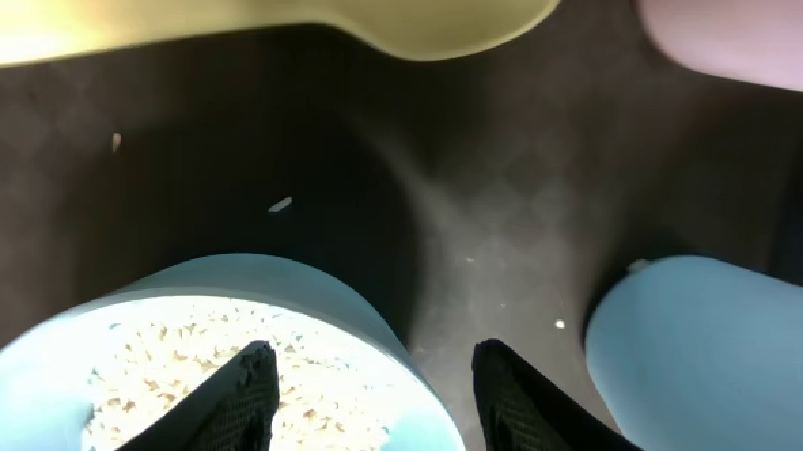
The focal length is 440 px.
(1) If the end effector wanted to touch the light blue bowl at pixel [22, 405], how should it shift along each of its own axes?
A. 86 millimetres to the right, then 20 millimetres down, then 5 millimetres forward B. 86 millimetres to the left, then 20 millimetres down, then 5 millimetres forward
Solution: B
